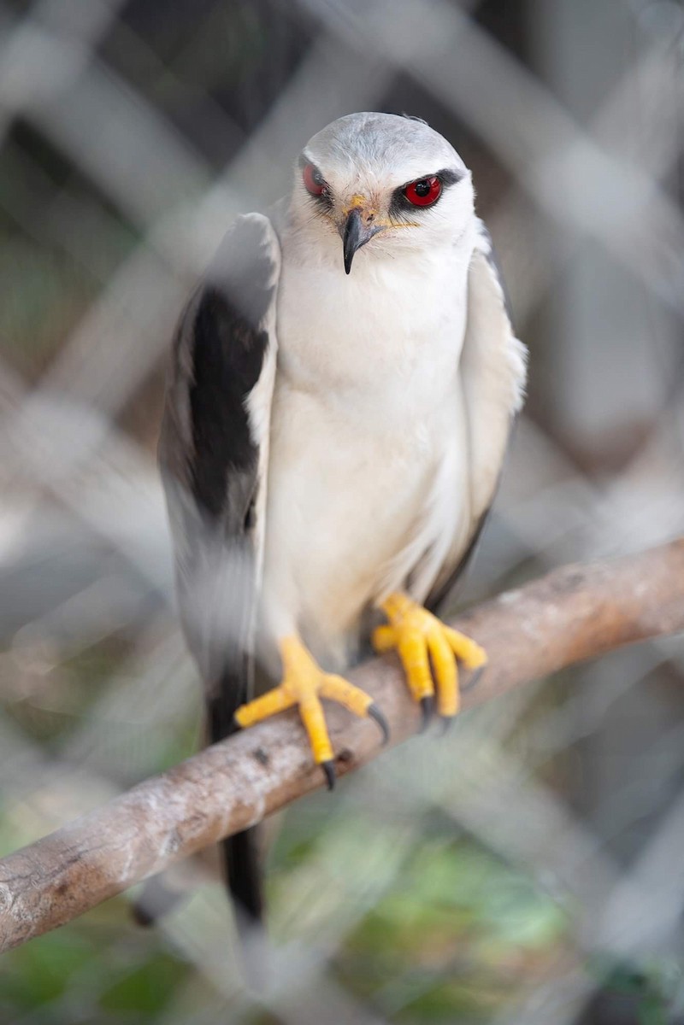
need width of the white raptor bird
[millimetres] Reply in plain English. It's about 116 mm across.
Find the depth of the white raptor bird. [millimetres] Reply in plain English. Roughly 561 mm.
